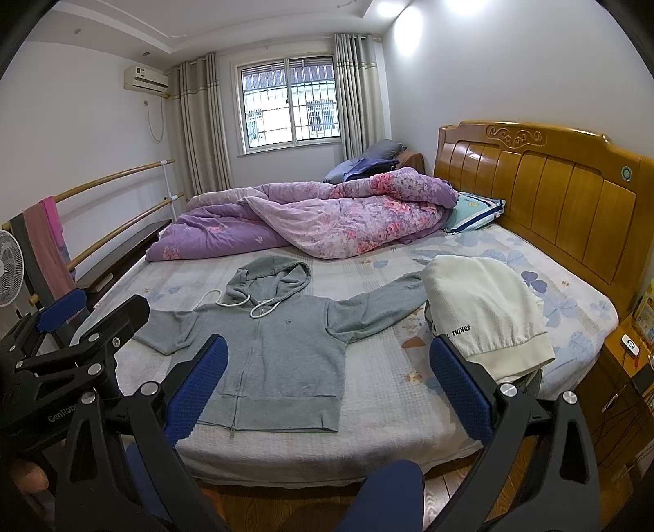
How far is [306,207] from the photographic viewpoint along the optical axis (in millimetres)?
1193

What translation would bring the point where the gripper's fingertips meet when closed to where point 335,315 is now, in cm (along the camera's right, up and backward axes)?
(2.3, -9.9, -54.2)

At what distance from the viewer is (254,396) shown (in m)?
0.465

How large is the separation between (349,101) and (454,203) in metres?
2.571

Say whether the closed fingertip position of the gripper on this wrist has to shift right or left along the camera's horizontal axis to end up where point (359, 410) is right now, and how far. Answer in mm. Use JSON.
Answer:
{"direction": "right", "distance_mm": 64}

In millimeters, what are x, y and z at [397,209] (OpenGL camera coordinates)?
(314, 246, -1067)

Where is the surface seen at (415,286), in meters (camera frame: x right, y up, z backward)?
(0.285, -0.069, -0.772)

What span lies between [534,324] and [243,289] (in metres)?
0.821

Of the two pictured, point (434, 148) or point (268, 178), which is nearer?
point (434, 148)

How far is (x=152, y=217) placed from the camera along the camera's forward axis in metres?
2.452

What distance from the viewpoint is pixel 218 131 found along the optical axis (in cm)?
282.6

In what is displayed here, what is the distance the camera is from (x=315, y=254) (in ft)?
3.385

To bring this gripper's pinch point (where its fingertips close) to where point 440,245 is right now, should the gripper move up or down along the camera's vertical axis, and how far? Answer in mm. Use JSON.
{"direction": "up", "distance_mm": 122}

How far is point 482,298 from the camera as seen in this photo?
17.63 inches

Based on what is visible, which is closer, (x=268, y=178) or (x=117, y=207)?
(x=117, y=207)

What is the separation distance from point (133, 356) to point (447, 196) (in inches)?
55.16

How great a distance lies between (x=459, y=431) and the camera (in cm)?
36.4

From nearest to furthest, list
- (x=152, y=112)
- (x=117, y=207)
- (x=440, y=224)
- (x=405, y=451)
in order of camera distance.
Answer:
1. (x=405, y=451)
2. (x=440, y=224)
3. (x=117, y=207)
4. (x=152, y=112)

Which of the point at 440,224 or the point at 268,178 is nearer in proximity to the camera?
the point at 440,224

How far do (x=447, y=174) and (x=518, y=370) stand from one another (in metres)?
1.666

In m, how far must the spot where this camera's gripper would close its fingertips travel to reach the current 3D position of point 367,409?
0.396

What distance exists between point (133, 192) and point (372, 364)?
2897mm

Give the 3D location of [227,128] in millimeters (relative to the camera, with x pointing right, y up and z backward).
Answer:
(-1369, 1881, -2928)

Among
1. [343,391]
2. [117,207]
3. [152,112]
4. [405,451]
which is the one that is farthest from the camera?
[152,112]

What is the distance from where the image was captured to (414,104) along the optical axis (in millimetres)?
2235

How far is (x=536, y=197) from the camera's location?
0.843 meters

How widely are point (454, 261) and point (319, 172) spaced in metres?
3.147
